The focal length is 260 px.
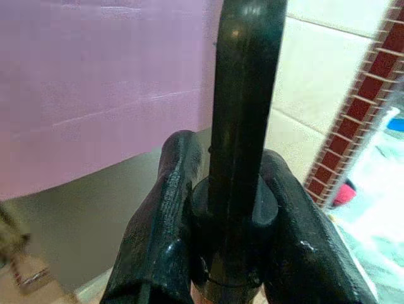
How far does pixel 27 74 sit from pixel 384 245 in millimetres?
1169

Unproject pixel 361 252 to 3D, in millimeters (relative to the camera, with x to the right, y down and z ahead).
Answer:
(560, 355, 903)

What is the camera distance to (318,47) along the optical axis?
1.861ft

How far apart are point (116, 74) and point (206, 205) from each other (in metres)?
0.416

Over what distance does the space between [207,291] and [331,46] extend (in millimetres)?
605

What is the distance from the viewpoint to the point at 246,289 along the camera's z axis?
0.233 ft

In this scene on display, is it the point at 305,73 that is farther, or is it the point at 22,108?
the point at 305,73

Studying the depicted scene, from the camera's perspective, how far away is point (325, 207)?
704 mm

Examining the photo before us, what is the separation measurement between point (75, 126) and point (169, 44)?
8.50 inches

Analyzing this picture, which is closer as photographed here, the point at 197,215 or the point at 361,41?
the point at 197,215

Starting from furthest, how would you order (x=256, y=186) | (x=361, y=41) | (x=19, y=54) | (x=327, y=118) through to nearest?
(x=327, y=118), (x=361, y=41), (x=19, y=54), (x=256, y=186)

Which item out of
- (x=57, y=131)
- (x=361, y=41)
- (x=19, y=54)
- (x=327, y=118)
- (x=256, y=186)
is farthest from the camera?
(x=327, y=118)

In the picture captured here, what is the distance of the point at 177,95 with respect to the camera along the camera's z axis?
1.772 feet

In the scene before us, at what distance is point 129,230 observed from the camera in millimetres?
61

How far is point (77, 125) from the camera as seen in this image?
0.432 metres

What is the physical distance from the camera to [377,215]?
1044 millimetres

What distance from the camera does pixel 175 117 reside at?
0.569 metres

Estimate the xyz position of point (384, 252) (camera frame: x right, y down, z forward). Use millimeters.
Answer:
(649, 358, 917)

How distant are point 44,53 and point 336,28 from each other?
21.04 inches

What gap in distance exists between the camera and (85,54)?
0.380 m

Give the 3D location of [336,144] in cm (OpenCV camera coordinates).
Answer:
(31.4, -1.7, 60.6)

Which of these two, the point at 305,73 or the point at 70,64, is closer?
the point at 70,64

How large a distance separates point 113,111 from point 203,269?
435mm
